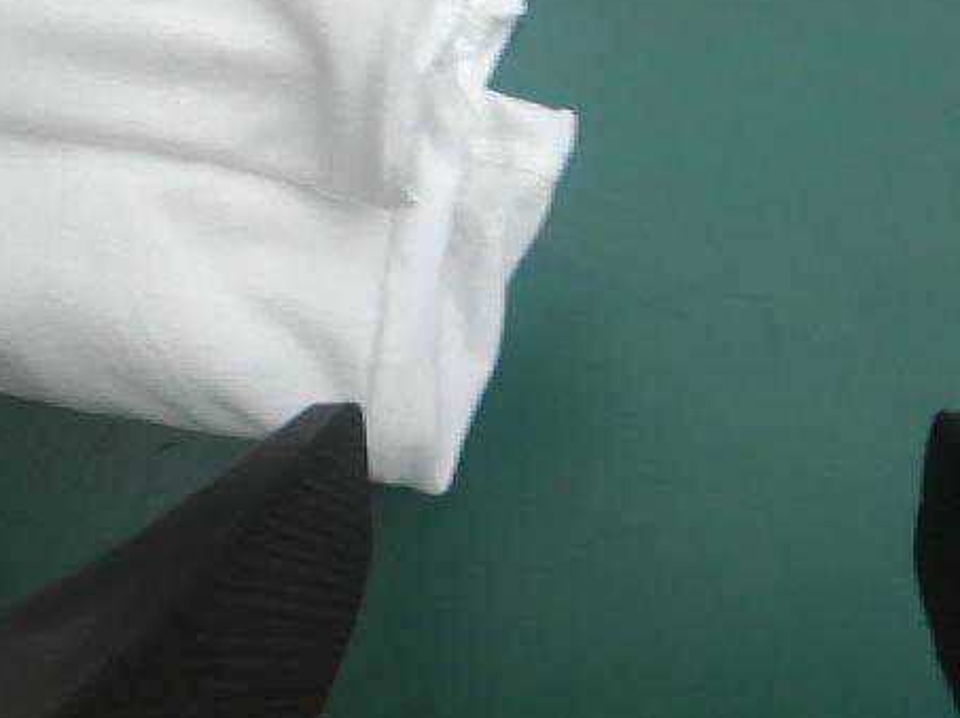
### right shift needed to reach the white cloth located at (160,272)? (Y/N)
N.

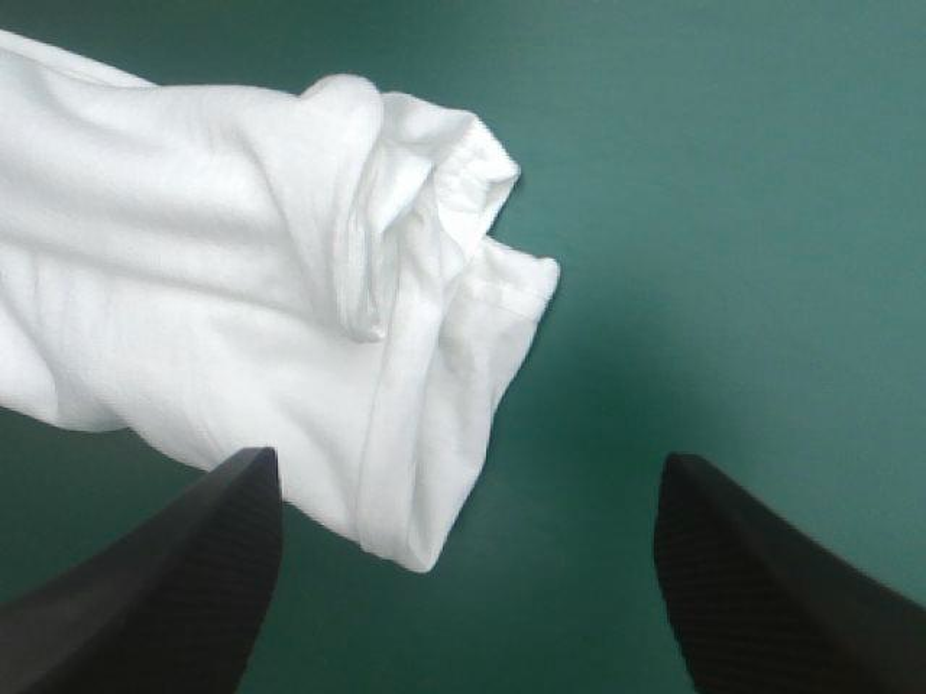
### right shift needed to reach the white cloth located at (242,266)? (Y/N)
N.

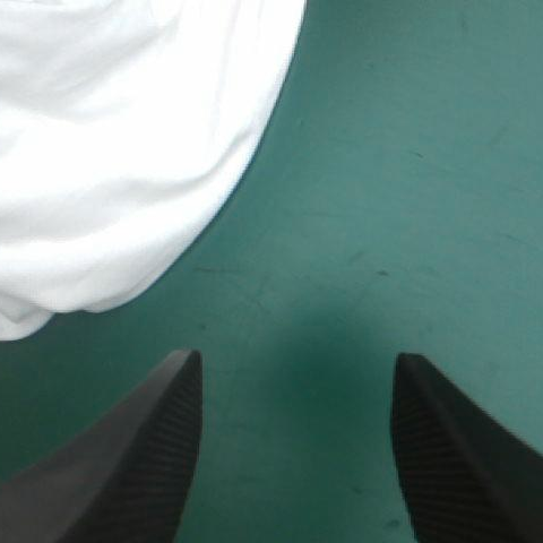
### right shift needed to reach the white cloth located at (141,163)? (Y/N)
N.

